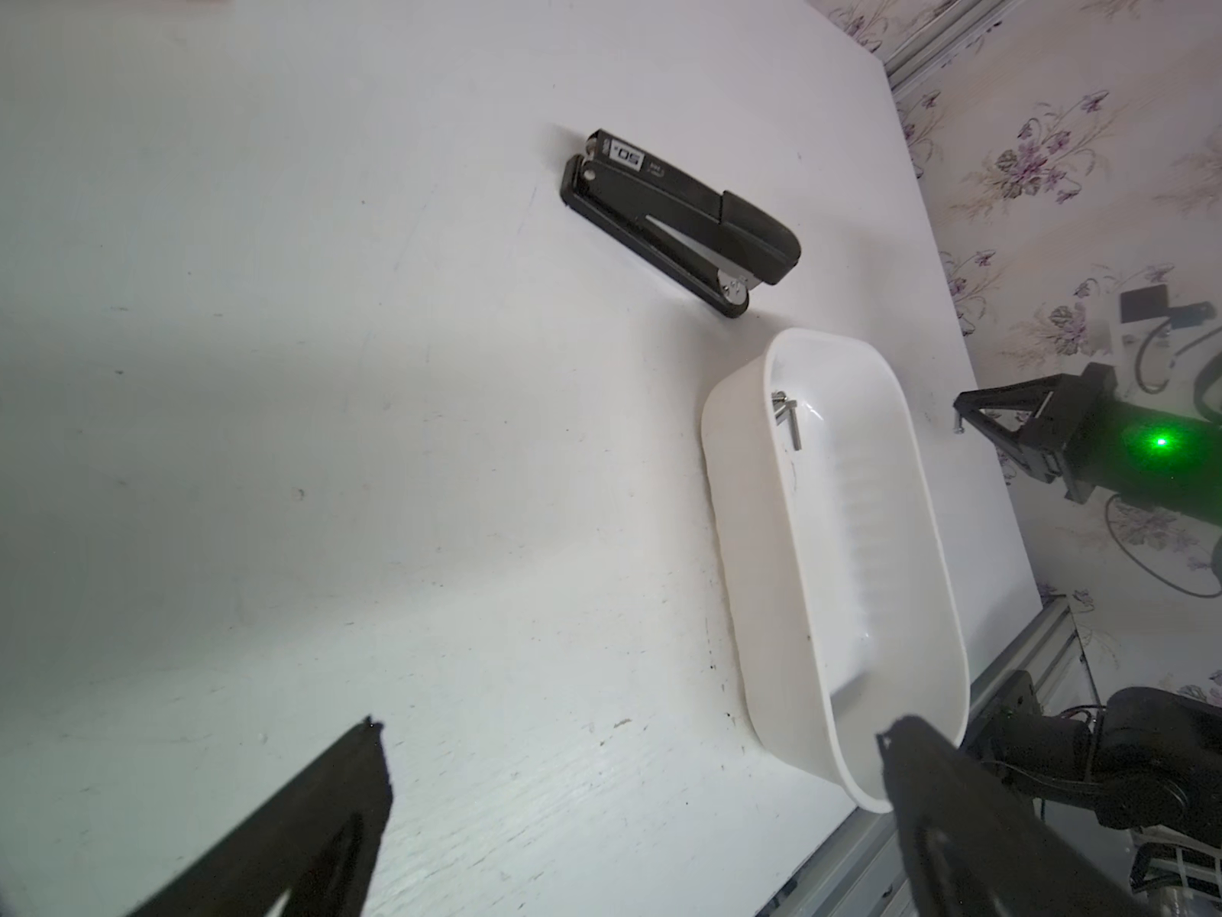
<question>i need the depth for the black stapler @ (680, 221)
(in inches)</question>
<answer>12.3</answer>
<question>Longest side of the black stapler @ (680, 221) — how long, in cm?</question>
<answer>14.3</answer>
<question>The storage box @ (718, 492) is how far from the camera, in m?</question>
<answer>0.309</answer>
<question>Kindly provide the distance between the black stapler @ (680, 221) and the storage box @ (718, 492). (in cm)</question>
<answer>15.6</answer>
